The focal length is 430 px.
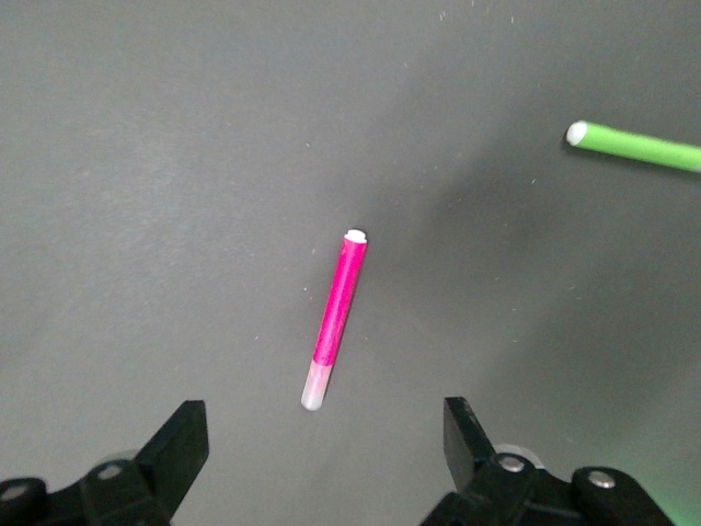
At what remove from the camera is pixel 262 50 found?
0.26m

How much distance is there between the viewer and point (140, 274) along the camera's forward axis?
0.926 feet

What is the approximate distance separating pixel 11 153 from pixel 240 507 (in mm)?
295

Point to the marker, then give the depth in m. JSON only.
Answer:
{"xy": [336, 311], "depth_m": 0.289}

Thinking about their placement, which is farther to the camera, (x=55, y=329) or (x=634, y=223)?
(x=634, y=223)

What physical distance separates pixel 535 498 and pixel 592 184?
26.2cm

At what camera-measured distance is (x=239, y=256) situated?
0.938ft

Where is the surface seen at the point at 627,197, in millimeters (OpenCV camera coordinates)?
(196, -50, 303)

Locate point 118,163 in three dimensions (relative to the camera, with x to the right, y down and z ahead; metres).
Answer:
(-0.148, -0.065, 0.265)

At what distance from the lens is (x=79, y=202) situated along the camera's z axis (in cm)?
26.8

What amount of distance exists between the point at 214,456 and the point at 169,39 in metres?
0.29

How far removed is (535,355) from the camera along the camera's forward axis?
12.82 inches

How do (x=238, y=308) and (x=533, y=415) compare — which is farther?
(x=533, y=415)

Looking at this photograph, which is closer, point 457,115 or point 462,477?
point 462,477

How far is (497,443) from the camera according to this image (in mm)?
342

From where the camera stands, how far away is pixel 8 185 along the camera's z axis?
26.1 centimetres

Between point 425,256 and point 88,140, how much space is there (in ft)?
0.75

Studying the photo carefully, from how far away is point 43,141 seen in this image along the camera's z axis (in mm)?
258
